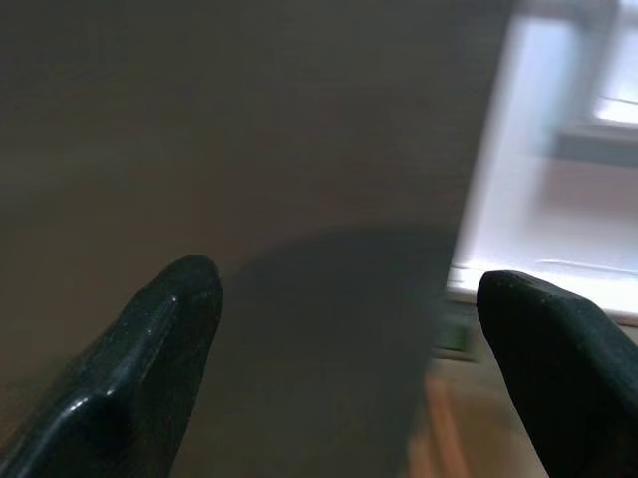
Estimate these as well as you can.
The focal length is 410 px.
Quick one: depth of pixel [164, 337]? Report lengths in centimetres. It's roughly 6.7 cm from the lens.
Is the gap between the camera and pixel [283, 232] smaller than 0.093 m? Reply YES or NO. NO
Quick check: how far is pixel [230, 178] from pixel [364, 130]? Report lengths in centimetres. The distance is about 6.2 cm.
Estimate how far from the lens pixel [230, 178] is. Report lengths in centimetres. Somewhere near 18.1 cm.
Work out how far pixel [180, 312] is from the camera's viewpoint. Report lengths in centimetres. 7.3 cm or so.
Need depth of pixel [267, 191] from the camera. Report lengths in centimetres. 18.1 cm.
